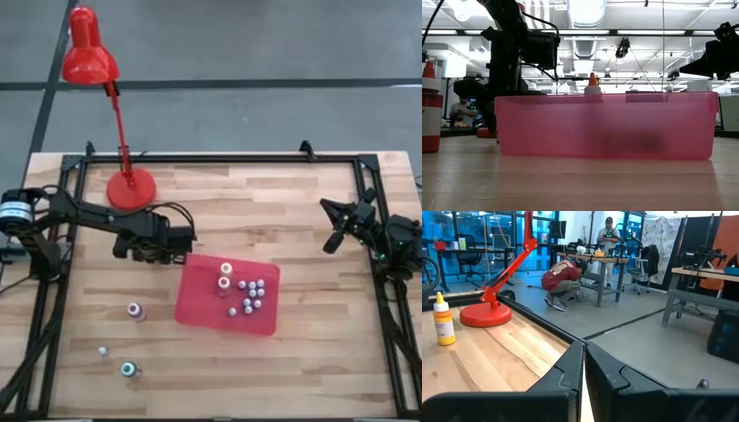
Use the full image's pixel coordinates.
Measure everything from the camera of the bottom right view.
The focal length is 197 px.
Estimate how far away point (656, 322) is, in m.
2.668
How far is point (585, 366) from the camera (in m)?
0.095
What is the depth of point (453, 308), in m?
0.665
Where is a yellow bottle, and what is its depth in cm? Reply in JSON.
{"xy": [443, 320], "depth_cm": 42.8}
